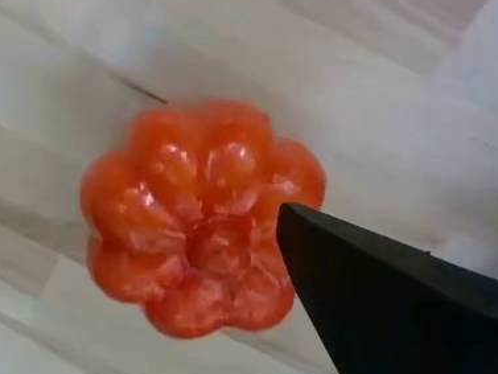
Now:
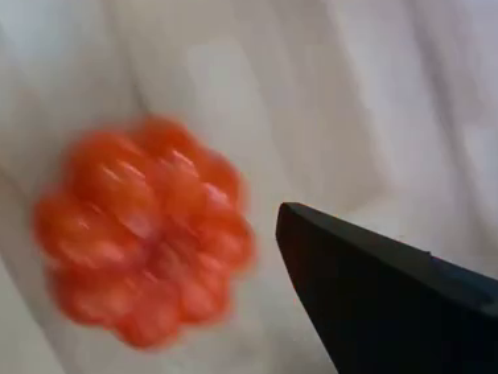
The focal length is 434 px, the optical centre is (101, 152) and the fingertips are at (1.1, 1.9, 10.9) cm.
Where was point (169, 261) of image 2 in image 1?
[218, 252]
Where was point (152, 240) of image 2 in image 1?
[200, 226]
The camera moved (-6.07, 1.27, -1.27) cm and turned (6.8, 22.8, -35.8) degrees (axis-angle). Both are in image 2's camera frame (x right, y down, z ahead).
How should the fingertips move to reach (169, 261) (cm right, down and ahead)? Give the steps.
Match in image 1: (218, 252)
Lens distortion: small
Without the rotation = (218, 252) rotated by (-6.8, -22.8, 35.8) degrees = (-46, 304)
Shift in x = -46 - 169 = -215 px
Pixels from centre = -46 - 101 = -147 px
Depth = (focal length * move right - pixels from centre * move ahead) / shift = (434 * (-6.07) - (-147) * (-1.27)) / (-215) = (-2634.38 - 186.69) / (-215) = -2821.07 / (-215) = 13.1 cm
Right of the camera = (x - centre x) * depth / focal length = (169 - 101) * 13.1 / 434 = 2.1 cm
Down from the camera = (y - centre y) * depth / focal length = (261 - 152) * 13.1 / 434 = 3.3 cm
From the fingertips = (right, down, depth) - fingertips = (2.1, 3.3, 13.1) - (1.1, 1.9, 10.9) = (1.0, 1.4, 2.2) cm
Between the fingers? no
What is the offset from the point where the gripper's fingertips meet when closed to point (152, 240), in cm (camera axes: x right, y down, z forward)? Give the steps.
Match in image 1: (200, 226)
Lens distortion: small
Without the rotation = (200, 226) rotated by (-6.8, -22.8, 35.8) degrees = (-45, 271)
Shift in x = -45 - 152 = -197 px
Pixels from centre = -45 - 101 = -146 px
Depth = (focal length * move right - pixels from centre * move ahead) / shift = (434 * (-6.07) - (-146) * (-1.27)) / (-197) = (-2634.38 - 185.42) / (-197) = -2819.8 / (-197) = 14.3 cm
Right of the camera = (x - centre x) * depth / focal length = (152 - 101) * 14.3 / 434 = 1.7 cm
Down from the camera = (y - centre y) * depth / focal length = (240 - 152) * 14.3 / 434 = 2.9 cm
From the fingertips = (right, down, depth) - fingertips = (1.7, 2.9, 14.3) - (1.1, 1.9, 10.9) = (0.6, 1.0, 3.4) cm
Between the fingers? no
